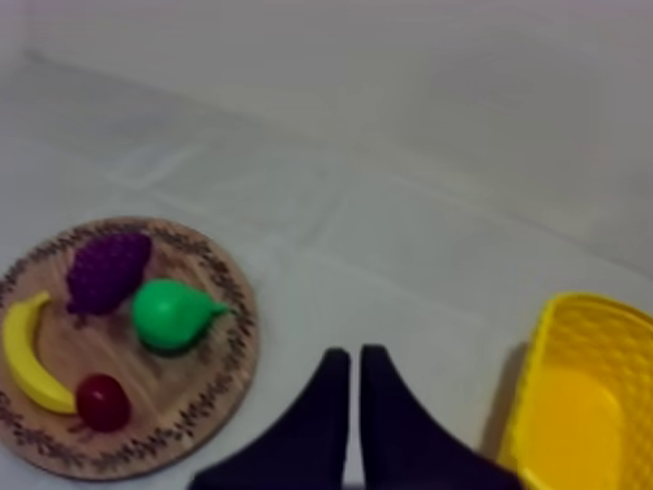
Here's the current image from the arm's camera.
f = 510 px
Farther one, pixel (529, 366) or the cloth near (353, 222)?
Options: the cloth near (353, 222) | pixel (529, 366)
the cloth near (353, 222)
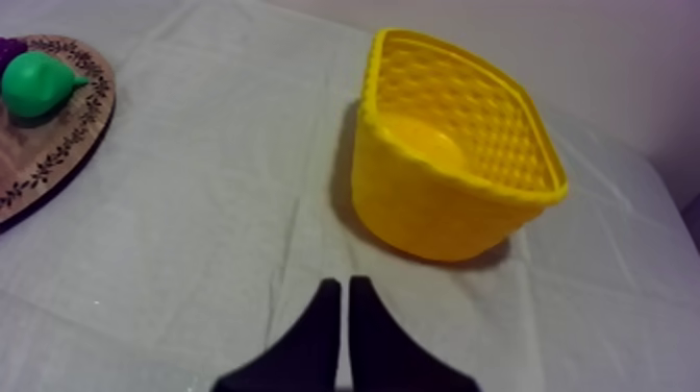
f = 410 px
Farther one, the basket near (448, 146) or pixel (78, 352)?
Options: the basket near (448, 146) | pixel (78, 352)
the basket near (448, 146)
